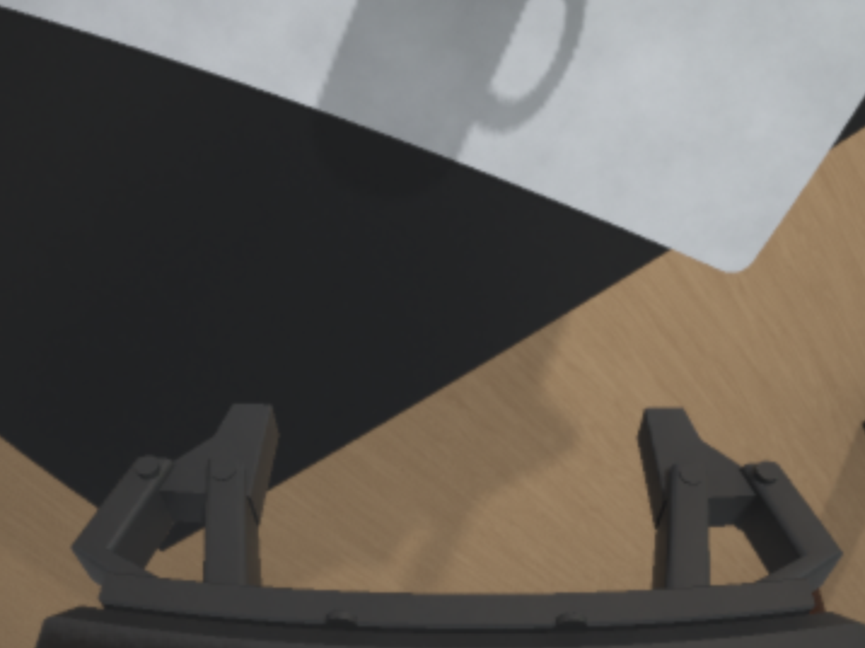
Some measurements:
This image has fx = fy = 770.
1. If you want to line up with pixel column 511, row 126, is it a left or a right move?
right
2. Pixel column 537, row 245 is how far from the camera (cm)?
~51.4cm
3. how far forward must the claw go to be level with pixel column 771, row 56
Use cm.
~32.5cm
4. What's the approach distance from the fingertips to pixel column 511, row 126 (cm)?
~32.5cm
